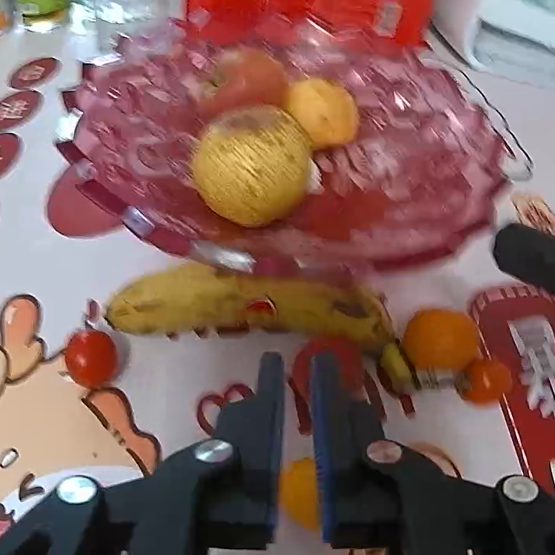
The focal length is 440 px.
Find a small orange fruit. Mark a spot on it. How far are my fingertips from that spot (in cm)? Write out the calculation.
Where the fingertips would meet: at (289, 370), depth ≈ 13.1 cm
Small orange fruit: at (441, 340), depth ≈ 20.4 cm
Ahead = object depth - fingertip depth = 20.4 - 13.1 = 7.3 cm
Right of the fingertips ≈ 7.4 cm
Down from the fingertips ≈ 0.7 cm
Distance = sqrt(ahead^2 + right^2 + down^2) = sqrt(7.3^2 + 7.4^2 + 0.7^2) = 10.4 cm
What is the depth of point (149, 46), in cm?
28.7
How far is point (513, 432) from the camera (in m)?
0.21
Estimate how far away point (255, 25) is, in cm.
32.9
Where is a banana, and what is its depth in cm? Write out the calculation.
Location: (191, 295)
Edge pixels: (114, 294), (388, 315)
Apparent span = sqrt((388 - 114)^2 + (315 - 294)^2) = 275 px
Real span ≈ 13.6 cm
Distance = focal length * real span / apparent span = 440 * 13.6 / 275 = 21.8 cm
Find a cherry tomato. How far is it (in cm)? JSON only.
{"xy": [91, 353], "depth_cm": 18.3}
